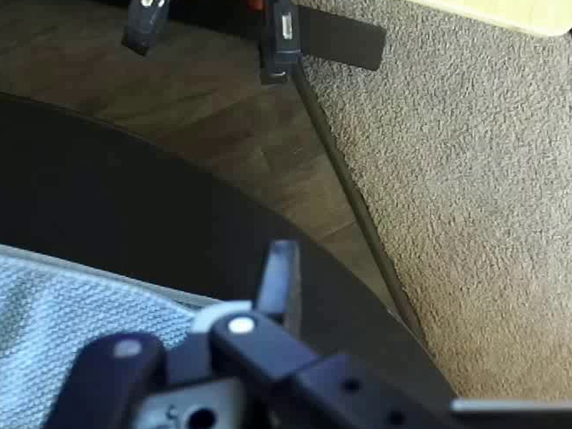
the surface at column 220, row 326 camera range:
0.12 metres
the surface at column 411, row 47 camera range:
1.18 metres
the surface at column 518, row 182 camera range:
1.22 metres
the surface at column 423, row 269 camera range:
1.22 metres
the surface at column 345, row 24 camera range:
1.18 metres
